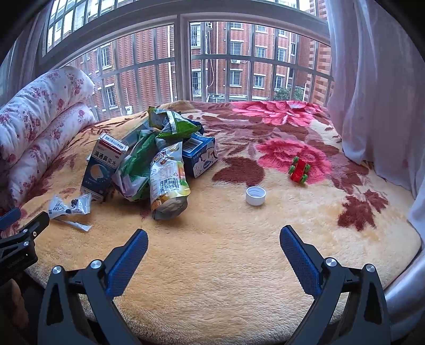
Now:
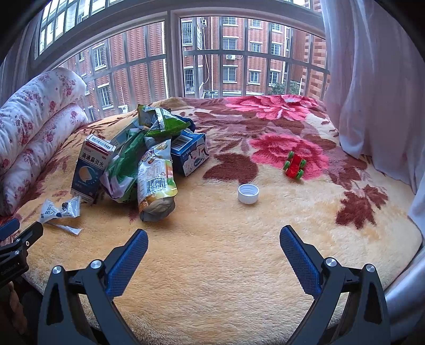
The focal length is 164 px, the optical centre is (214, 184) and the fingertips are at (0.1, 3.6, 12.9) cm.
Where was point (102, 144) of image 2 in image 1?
[116, 143]
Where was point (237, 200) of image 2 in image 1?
[245, 202]
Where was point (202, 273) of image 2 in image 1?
[214, 268]
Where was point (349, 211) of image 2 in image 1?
[350, 214]
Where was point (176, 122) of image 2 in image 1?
[187, 125]
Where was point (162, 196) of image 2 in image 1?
[175, 195]
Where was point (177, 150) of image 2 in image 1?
[188, 152]
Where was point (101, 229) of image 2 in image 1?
[111, 226]
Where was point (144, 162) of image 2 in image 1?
[157, 163]
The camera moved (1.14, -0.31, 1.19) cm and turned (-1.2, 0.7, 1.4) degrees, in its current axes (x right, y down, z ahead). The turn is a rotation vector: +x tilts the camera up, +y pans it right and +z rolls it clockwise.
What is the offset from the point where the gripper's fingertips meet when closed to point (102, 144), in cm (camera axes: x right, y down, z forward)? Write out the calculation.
Same point in image 1: (116, 143)
Lens distortion: too large to triangulate
Estimated depth ≈ 19.8 cm
Right of the camera ≈ -16.6 cm
Down from the camera ≈ -6.1 cm
From the fingertips = (right, down, depth) - fingertips = (-16.6, -6.1, 19.8) - (0.1, 3.6, 12.9) = (-16.7, -9.7, 6.9) cm
Would the fingertips close on that exact spot? no
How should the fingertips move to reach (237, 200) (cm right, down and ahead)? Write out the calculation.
Same point in image 1: (245, 202)
Lens distortion: small
Without the rotation = (245, 202) rotated by (1.2, -0.7, -1.4) degrees = (243, 198)
Parallax in x = 243 - 237 = 6 px, too small to triangulate
Estimated depth ≈ 25.2 cm
Right of the camera ≈ 3.7 cm
Down from the camera ≈ 2.5 cm
From the fingertips = (right, down, depth) - fingertips = (3.7, 2.5, 25.2) - (0.1, 3.6, 12.9) = (3.6, -1.1, 12.3) cm
Would the fingertips close on that exact spot? no
